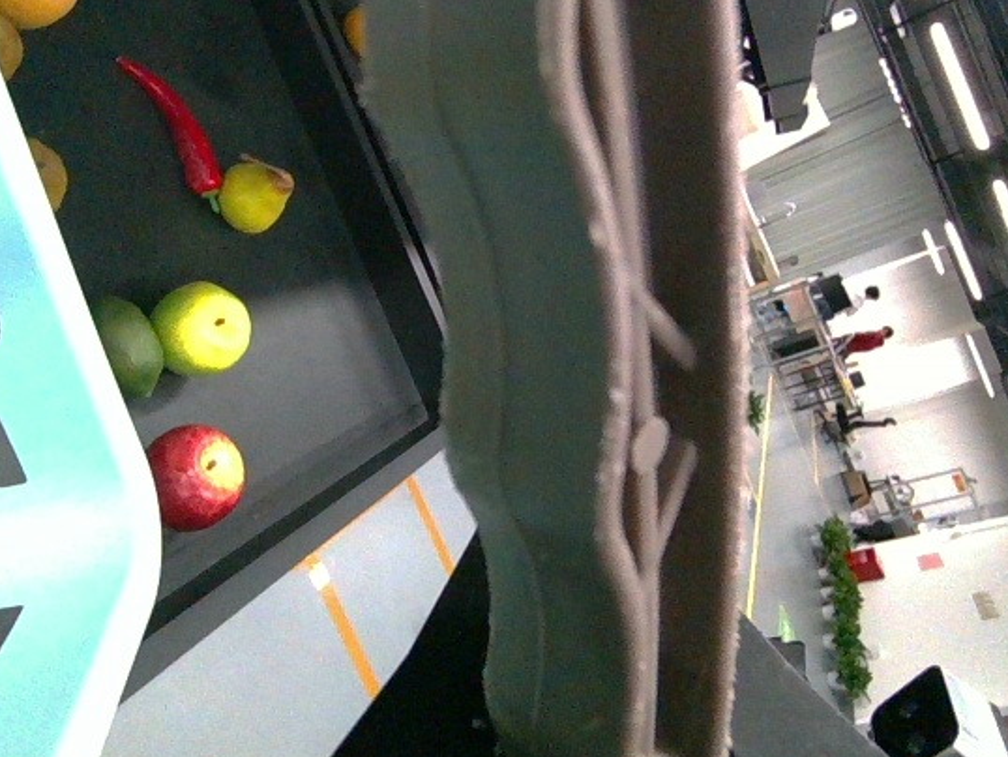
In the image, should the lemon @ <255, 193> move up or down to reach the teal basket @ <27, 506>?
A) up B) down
B
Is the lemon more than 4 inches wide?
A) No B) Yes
A
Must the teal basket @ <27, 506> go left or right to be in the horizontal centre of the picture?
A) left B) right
B
